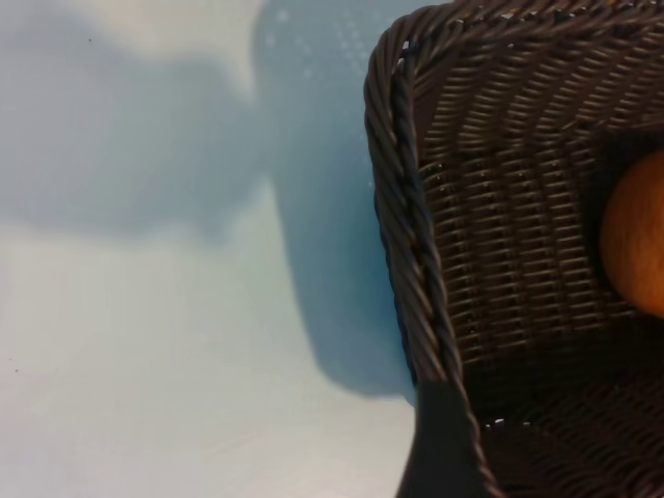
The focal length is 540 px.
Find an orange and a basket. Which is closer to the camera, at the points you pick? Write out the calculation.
Orange: pixel (635, 237), depth ≈ 21.2 cm
Basket: pixel (399, 229), depth ≈ 15.4 cm
Depths: 15.4 < 21.2
Closer to the camera: basket
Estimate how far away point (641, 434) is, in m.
0.20
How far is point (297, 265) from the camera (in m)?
0.22
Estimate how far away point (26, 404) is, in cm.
18.9
